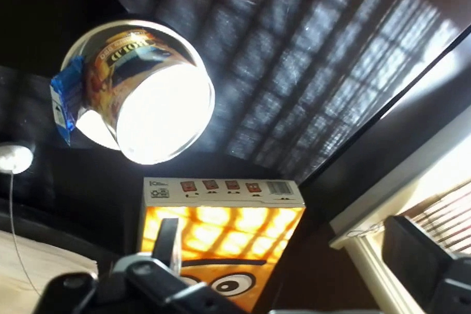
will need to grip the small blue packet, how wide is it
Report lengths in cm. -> 2.0 centimeters
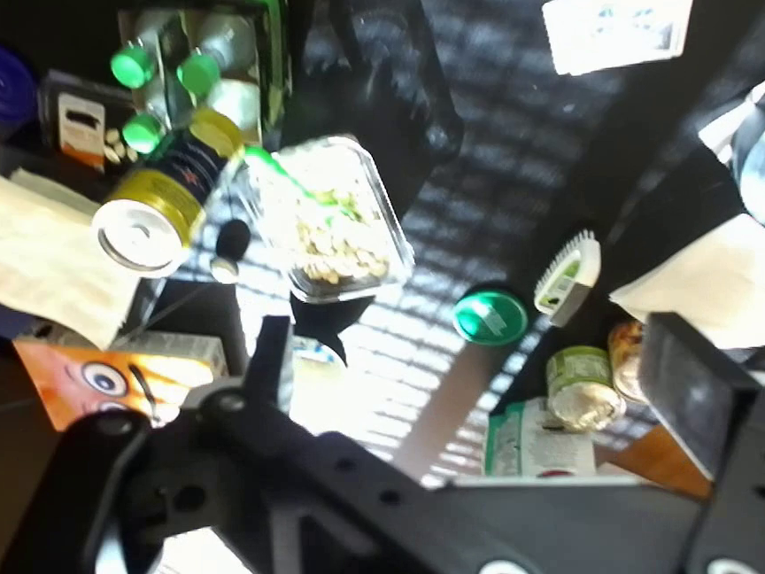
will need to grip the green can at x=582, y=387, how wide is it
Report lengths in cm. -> 8.0 centimeters
